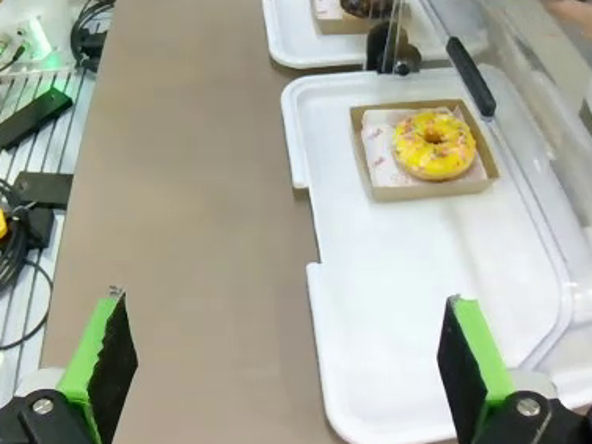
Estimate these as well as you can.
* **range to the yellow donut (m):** 0.616
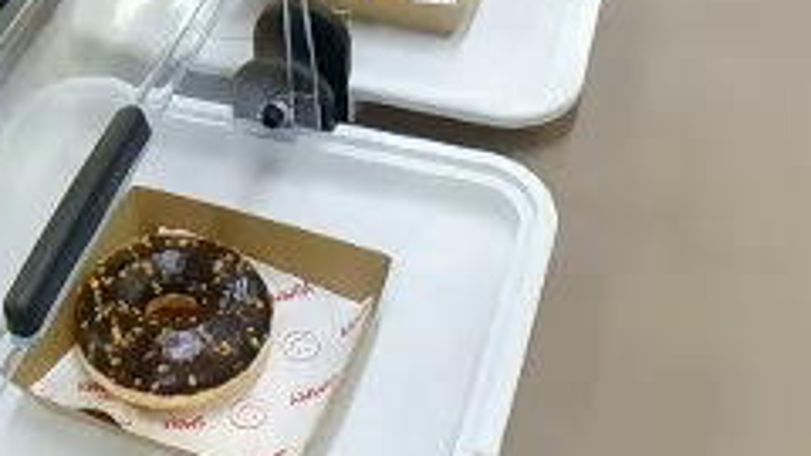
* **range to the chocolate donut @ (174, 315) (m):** 0.562
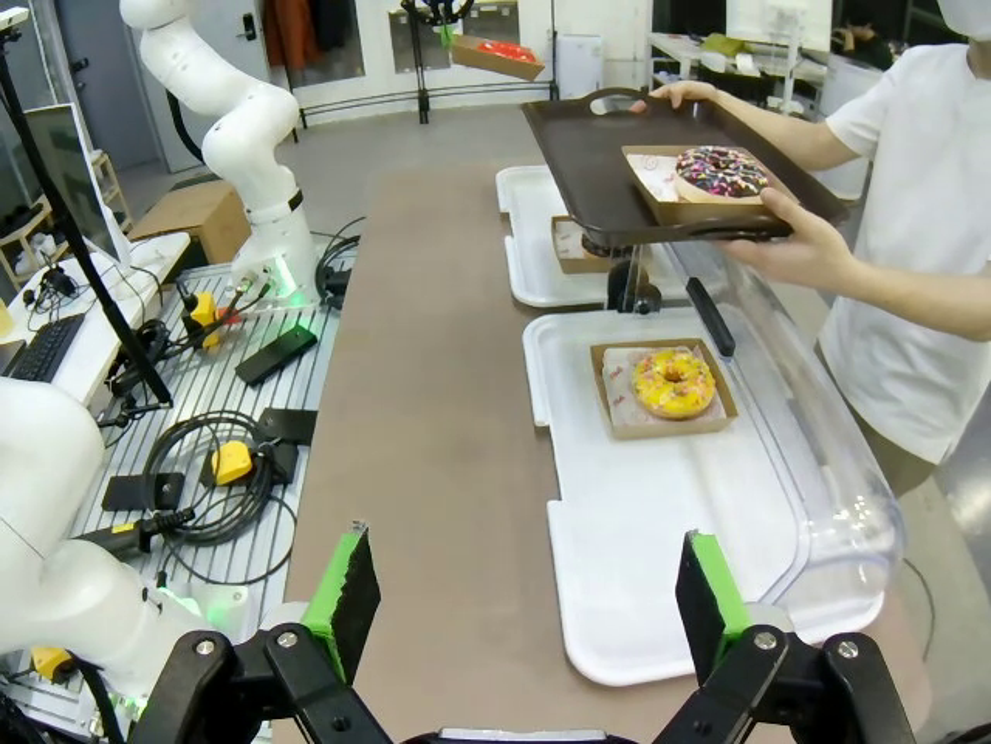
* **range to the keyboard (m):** 0.871
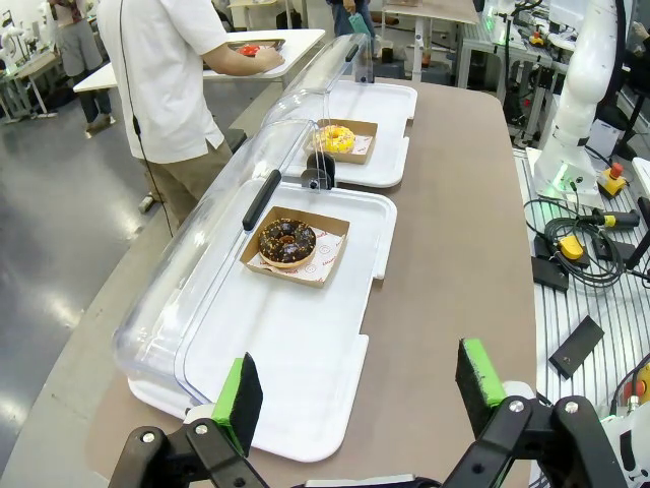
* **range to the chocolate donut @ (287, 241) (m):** 0.578
